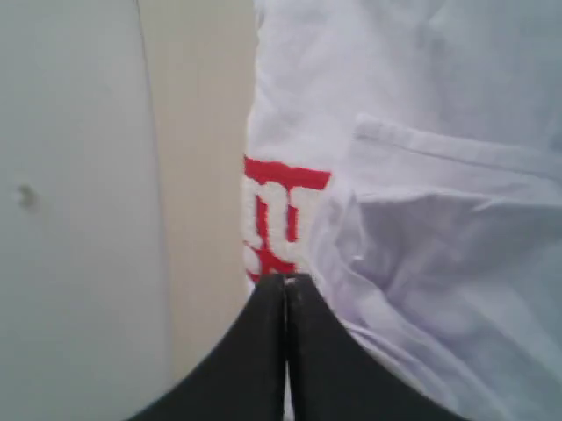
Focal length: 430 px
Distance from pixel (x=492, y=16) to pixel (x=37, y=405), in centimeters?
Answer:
46.9 cm
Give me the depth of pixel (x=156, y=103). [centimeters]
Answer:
41.8 cm
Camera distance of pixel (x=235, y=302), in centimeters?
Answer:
38.6 cm
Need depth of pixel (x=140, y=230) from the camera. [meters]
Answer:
0.447 m
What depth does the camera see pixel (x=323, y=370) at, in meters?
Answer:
0.071 m
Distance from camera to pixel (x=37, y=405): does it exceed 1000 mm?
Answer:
nope
